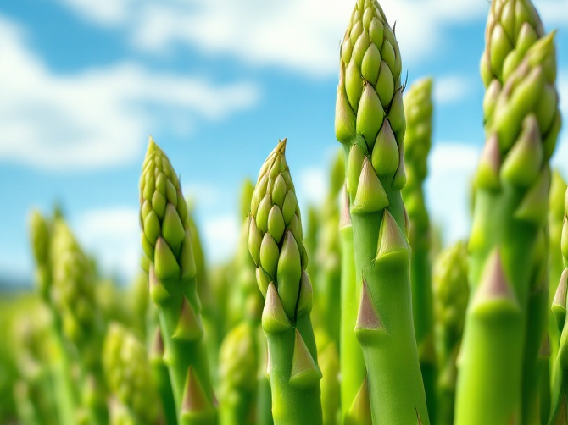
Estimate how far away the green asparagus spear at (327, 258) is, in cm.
29.8
